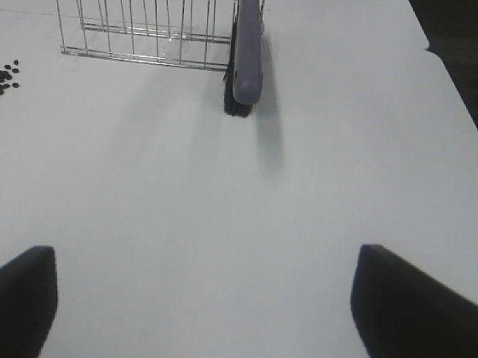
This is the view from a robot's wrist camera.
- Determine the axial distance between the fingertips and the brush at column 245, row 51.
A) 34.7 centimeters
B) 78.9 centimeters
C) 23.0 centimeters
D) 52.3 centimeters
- A
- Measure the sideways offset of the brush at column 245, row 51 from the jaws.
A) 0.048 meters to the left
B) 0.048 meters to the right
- B
